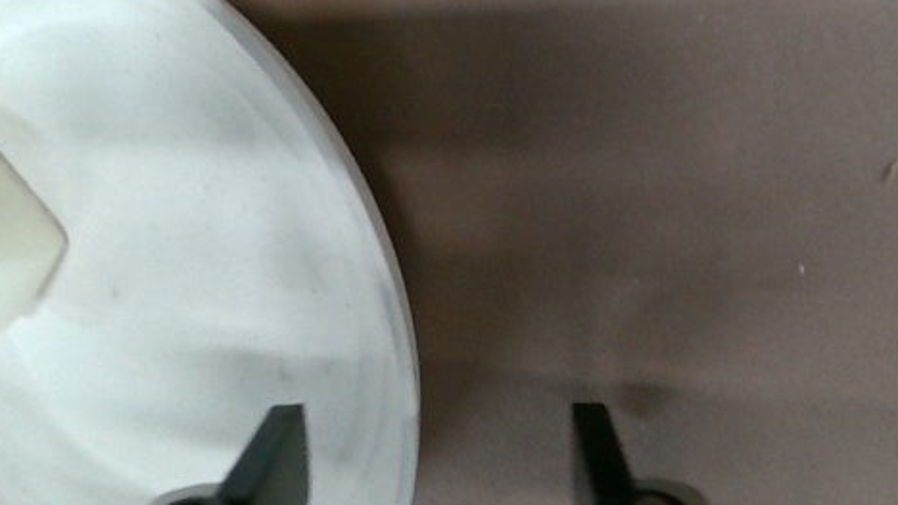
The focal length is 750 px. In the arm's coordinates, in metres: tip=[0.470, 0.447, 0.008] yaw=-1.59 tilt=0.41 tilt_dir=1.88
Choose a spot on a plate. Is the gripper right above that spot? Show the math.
Plate: at (223, 288)
Where the gripper would land: (453, 417)
Gap right in the image: about -0.052 m
Gap up in the image: about 0.030 m
Image right, in the arm's axes = (cos(yaw), sin(yaw)) = (cos(-1.59), sin(-1.59)) = (-0.019, -1.000)
Image up, in the arm's axes = (-sin(yaw), cos(yaw)) = (1.000, -0.019)
Move = gap right * image right + gap up * image up = -0.052 * (-0.019, -1.000) + 0.030 * (1.000, -0.019) = (0.031, 0.051) m
New position = tip + move = (0.470, 0.447) + (0.031, 0.051) = (0.501, 0.498) m
Length of the move = sqrt(0.031^2 + 0.051^2) = 0.060 m
Lined up (within 0.02 m)? 0.060 >= 0.02, so no
